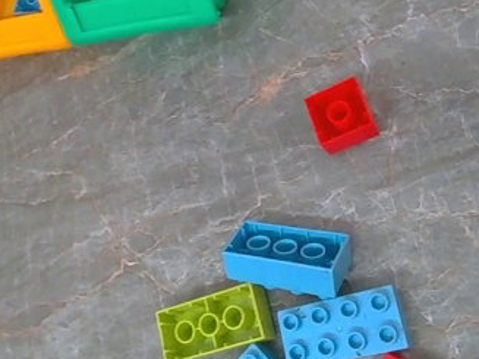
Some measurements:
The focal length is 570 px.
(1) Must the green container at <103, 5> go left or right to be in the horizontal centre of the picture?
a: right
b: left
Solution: a
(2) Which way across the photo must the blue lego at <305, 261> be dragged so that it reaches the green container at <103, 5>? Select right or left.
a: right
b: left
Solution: b
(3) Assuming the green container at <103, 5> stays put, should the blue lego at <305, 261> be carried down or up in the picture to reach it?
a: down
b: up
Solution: b
